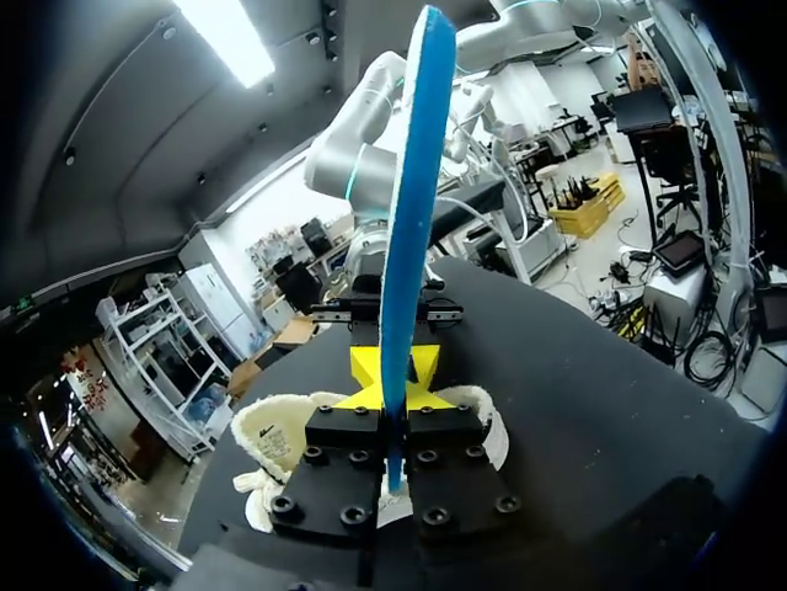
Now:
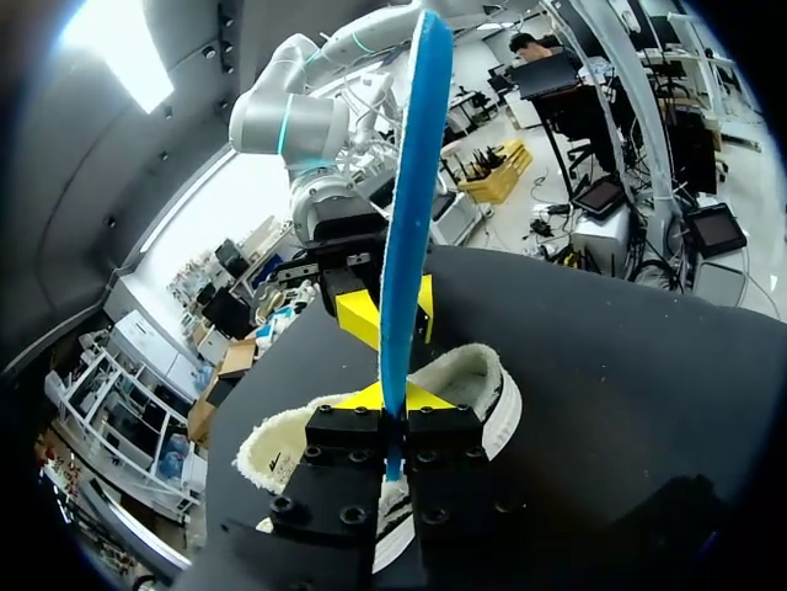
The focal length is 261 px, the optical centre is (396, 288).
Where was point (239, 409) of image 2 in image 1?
[276, 377]
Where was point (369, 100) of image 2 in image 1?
[466, 111]
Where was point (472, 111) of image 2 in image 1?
[574, 136]
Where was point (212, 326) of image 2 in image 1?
[282, 296]
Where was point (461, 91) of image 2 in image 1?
[564, 114]
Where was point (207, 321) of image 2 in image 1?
[278, 290]
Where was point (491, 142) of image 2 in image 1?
[587, 172]
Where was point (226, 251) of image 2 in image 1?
[312, 229]
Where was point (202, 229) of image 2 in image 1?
[291, 203]
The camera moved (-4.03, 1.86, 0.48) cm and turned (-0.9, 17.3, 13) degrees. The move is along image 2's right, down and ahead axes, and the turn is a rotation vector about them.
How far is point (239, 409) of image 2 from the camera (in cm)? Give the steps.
In image 1: (276, 377)
Lens distortion: too large to triangulate
Depth by eye ≈ 45.4 cm
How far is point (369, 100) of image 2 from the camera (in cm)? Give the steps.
In image 1: (466, 111)
Lens distortion: too large to triangulate
Depth by eye ≈ 109.9 cm
